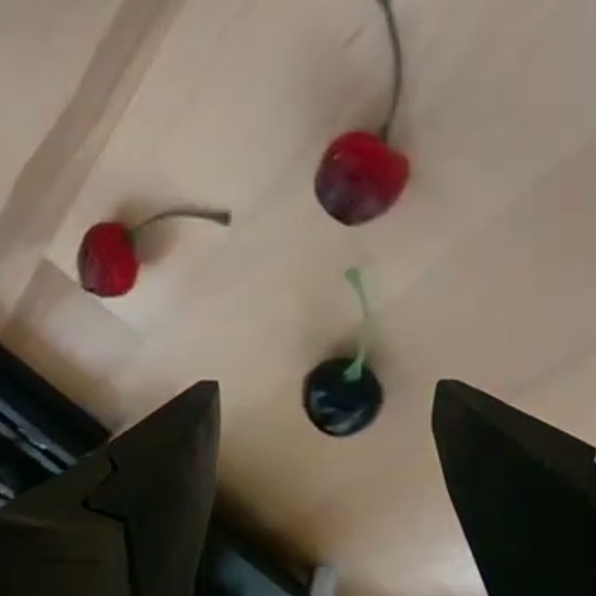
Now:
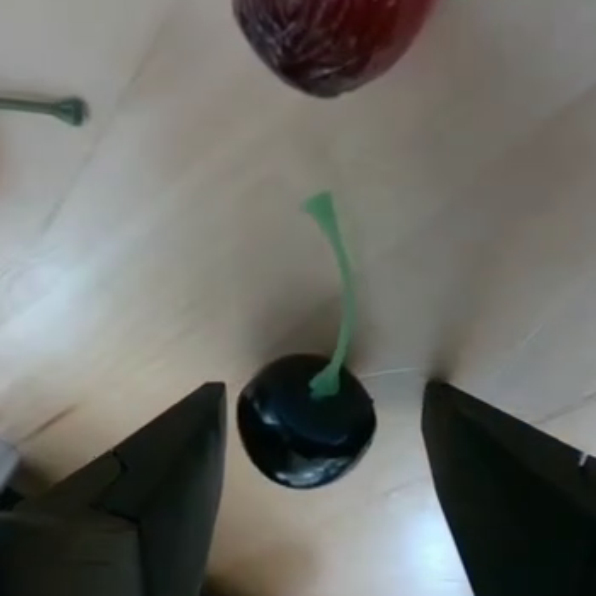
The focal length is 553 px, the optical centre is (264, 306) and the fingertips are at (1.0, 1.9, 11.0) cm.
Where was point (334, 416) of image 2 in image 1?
[357, 392]
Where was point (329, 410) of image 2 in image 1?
[353, 389]
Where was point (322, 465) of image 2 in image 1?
[352, 420]
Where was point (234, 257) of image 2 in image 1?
[300, 303]
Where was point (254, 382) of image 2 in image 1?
[307, 375]
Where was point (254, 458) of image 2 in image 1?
[309, 419]
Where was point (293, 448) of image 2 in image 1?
[333, 412]
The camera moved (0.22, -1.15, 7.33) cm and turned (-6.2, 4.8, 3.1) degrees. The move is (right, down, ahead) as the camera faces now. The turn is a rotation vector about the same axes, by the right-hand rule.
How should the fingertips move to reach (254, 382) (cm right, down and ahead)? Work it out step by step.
Same point in image 1: (307, 375)
Lens distortion: small
Corrected for the turn = (307, 375) rotated by (6.2, -4.8, -3.1) degrees = (262, 314)
Parallax in y = 314 - 382 = -68 px
Pixels from centre = 314 - 306 = 8 px
Depth = (focal length × move down - pixels from centre × move ahead) / parallax = (553 × (-1.15) - 8 × 7.33) / (-68) = (-635.95 - 58.64) / (-68) = -694.59 / (-68) = 10.2 cm
Right of the camera = (x - centre x) × depth / focal length = (254 - 264) × 10.2 / 553 = -0.2 cm
Down from the camera = (y - centre y) × depth / focal length = (382 - 306) × 10.2 / 553 = 1.4 cm
Offset = (right, down, depth) - fingertips = (-0.2, 1.4, 10.2) - (1.0, 1.9, 11.0) = (-1.2, -0.5, -0.8) cm
If I closed now, would that point be between the fingertips? yes
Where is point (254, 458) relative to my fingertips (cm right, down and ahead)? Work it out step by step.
Same point in image 1: (309, 419)
Lens distortion: small
Corrected for the turn = (309, 419) rotated by (6.2, -4.8, -3.1) degrees = (267, 356)
Parallax in y = 356 - 458 = -102 px
Pixels from centre = 356 - 306 = 50 px
Depth = (focal length × move down - pixels from centre × move ahead) / parallax = (553 × (-1.15) - 50 × 7.33) / (-102) = (-635.95 - 366.5) / (-102) = -1002.45 / (-102) = 9.8 cm
Right of the camera = (x - centre x) × depth / focal length = (254 - 264) × 9.8 / 553 = -0.2 cm
Down from the camera = (y - centre y) × depth / focal length = (458 - 306) × 9.8 / 553 = 2.7 cm
Offset = (right, down, depth) - fingertips = (-0.2, 2.7, 9.8) - (1.0, 1.9, 11.0) = (-1.2, 0.8, -1.2) cm
If I closed now, would that point be between the fingertips? yes
